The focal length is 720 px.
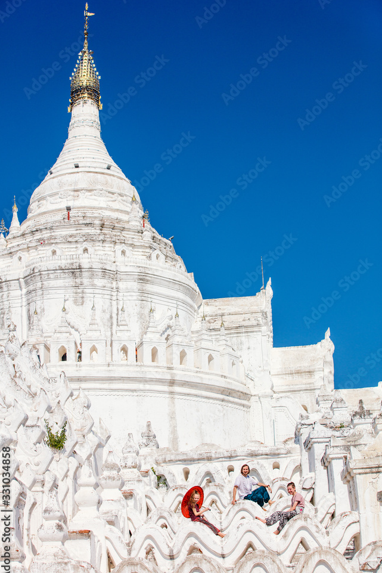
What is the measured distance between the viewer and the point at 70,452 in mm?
14146

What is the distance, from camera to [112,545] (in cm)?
1186

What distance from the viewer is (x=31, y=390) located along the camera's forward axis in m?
16.7

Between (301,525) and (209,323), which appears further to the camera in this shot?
(209,323)

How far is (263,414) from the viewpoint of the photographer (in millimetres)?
35193

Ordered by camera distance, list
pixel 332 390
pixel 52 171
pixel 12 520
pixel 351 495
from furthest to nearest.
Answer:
1. pixel 52 171
2. pixel 332 390
3. pixel 351 495
4. pixel 12 520

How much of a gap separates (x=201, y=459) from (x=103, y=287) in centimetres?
1510

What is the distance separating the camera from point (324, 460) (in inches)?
614

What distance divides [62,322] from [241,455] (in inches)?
534

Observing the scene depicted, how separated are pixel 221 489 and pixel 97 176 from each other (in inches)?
1080

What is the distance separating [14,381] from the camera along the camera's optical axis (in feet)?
50.1

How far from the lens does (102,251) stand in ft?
121

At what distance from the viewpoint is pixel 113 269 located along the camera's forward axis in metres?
35.7

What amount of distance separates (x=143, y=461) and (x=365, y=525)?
10831 millimetres

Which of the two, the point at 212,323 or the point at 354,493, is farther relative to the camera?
the point at 212,323

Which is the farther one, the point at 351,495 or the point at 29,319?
the point at 29,319

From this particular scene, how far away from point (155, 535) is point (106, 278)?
2519 centimetres

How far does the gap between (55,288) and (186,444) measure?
1036 cm

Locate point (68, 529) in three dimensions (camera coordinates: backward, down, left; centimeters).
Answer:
(-1183, 402, 202)

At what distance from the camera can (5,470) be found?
10.5 m

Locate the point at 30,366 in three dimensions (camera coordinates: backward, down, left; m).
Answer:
(-17.11, 1.91, 3.85)

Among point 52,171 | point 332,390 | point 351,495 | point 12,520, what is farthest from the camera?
point 52,171

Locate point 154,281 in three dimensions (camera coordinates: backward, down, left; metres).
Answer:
(-36.50, -0.24, 1.89)
